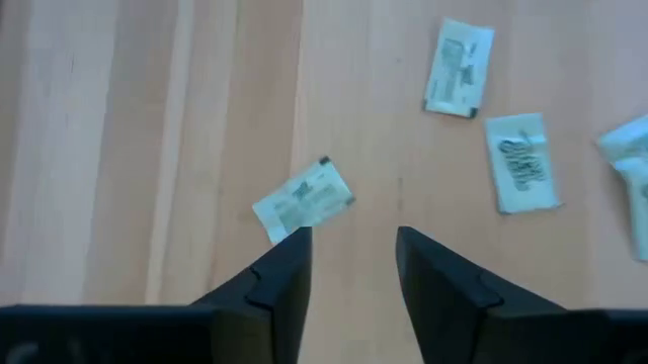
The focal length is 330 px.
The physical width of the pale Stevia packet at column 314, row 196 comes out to 3.5 centimetres.
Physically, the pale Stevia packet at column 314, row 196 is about 6.1 centimetres in length.
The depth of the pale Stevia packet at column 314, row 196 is 22.0 centimetres.
